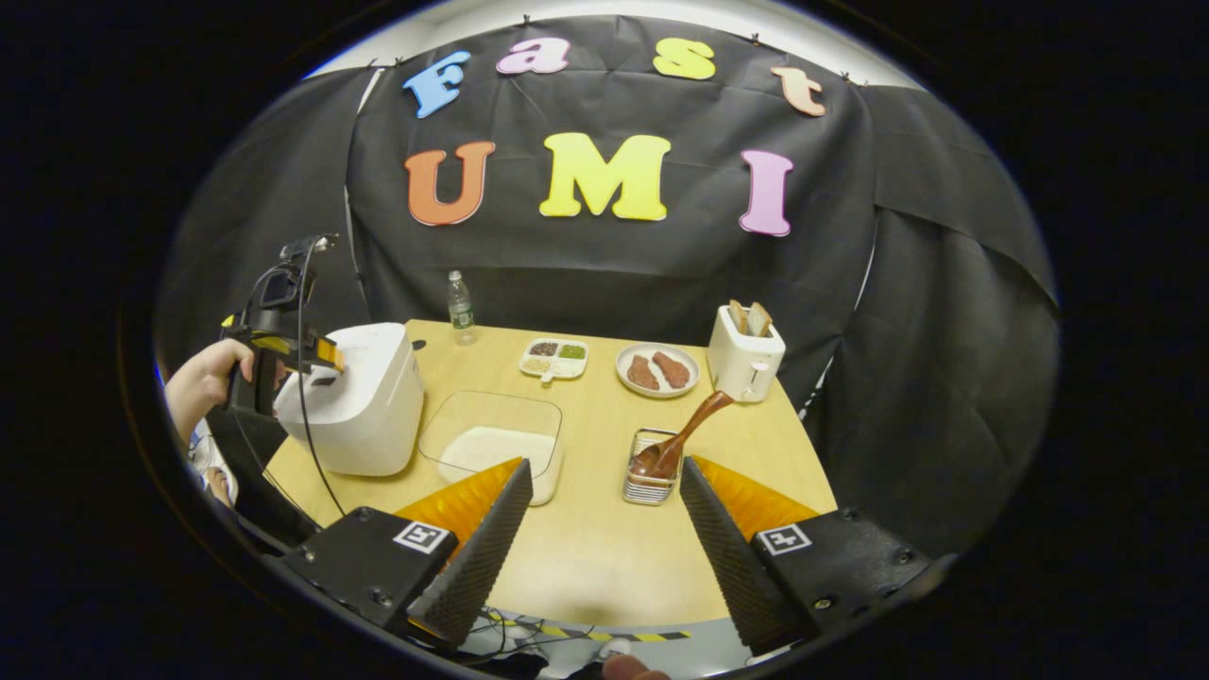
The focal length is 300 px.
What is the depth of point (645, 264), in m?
0.862
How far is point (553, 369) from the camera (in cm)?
70.8
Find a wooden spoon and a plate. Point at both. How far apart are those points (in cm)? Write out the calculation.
Wooden spoon: at (656, 461), depth ~ 40.1 cm
Plate: at (644, 348), depth ~ 80.2 cm
Offset in the image plane ~ 18.2 cm
Depth offset = 80.2 - 40.1 = 40.1 cm
Straight-line distance = sqrt(offset in the image plane**2 + depth offset**2) = sqrt(18.2**2 + 40.1**2) = 44.0 cm
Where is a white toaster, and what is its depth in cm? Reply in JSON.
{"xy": [744, 357], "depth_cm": 57.5}
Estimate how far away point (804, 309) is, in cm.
87.6
